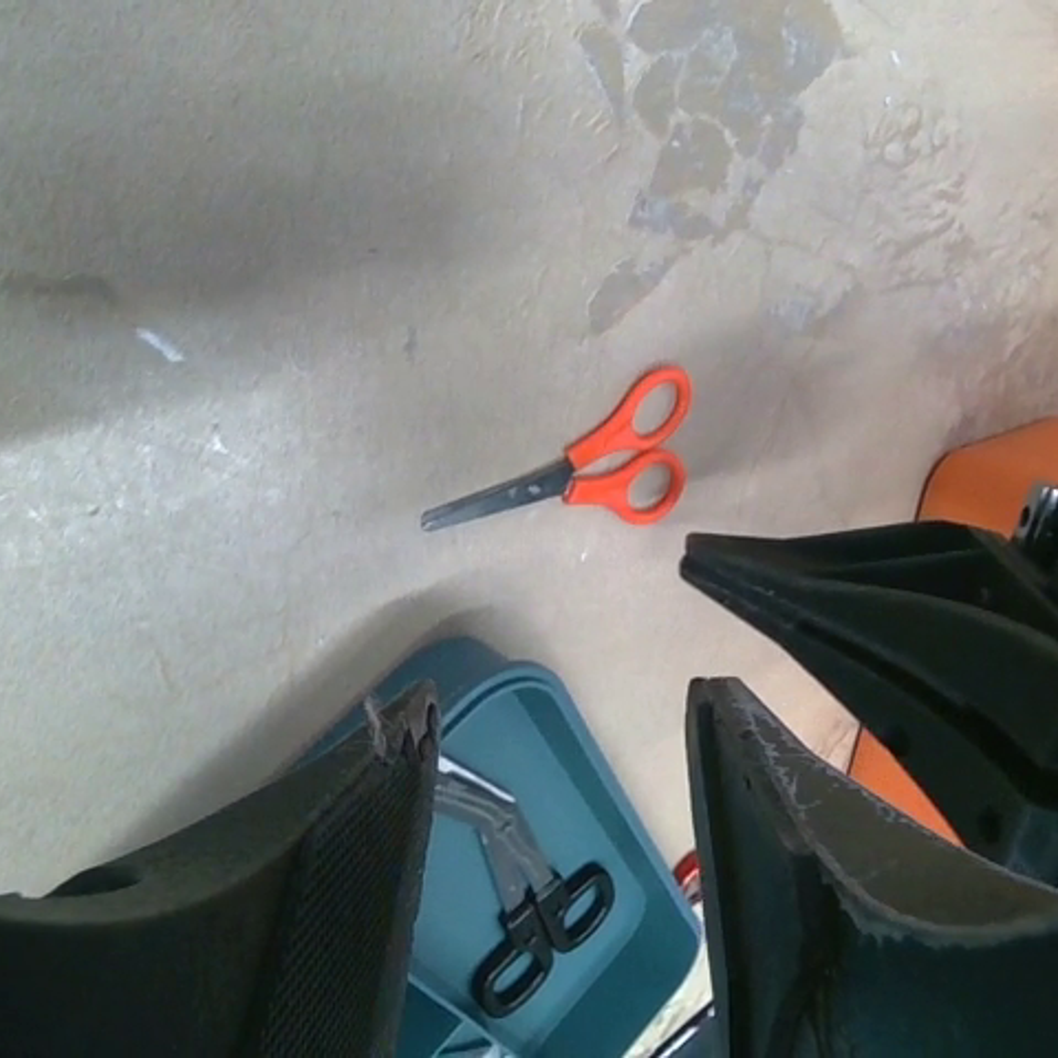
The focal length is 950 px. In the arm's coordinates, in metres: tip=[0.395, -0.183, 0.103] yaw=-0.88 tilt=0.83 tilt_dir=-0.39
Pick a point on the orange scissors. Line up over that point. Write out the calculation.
Orange scissors: at (560, 479)
Going straight down, the gripper lands at: (305, 512)
Offset right in the image ≈ 0.072 m
Offset up in the image ≈ -0.014 m, after correcting for the viewing angle (in raw pixels, the point is above the landing spot)
Image right, in the arm's axes = (cos(yaw), sin(yaw)) = (cos(-0.88), sin(-0.88)) = (0.637, -0.771)
Image up, in the arm's axes = (-sin(yaw), cos(yaw)) = (0.771, 0.637)
Move = offset right · image right + offset up · image up = 0.072 · (0.637, -0.771) + (-0.014) · (0.771, 0.637) = (0.035, -0.064) m
New position = tip + move = (0.395, -0.183) + (0.035, -0.064) = (0.430, -0.247) m
Length of the move = √(0.035² + (-0.064)²) = 0.073 m
Lined up to begin with (within 0.02 m)? 0.073 ≥ 0.02, so no
